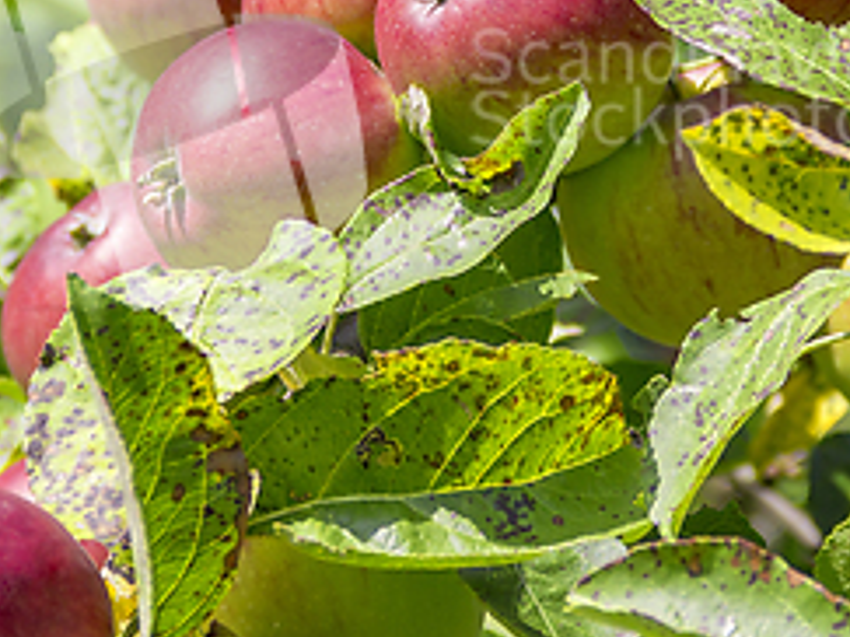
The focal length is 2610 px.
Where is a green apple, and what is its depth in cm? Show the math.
Pixel: (351, 610)
Edges: (229, 589), (480, 635)
Size in the image = sqrt((480 - 229)^2 + (635 - 589)^2) = 255 px
Physical size ≈ 5.6 cm
Distance = focal length * physical size / size in the image = 2610 * 5.6 / 255 = 57.3 cm
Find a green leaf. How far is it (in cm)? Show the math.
Pixel: (449, 456)
Edges: (250, 463), (634, 449)
Size in the image = sqrt((634 - 250)^2 + (463 - 449)^2) = 384 px
Physical size ≈ 7.9 cm
Distance = focal length * physical size / size in the image = 2610 * 7.9 / 384 = 53.7 cm
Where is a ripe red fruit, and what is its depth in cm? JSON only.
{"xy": [519, 15], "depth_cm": 57.6}
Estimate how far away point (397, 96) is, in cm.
60.4
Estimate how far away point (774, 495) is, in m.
0.827
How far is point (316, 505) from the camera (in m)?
0.541
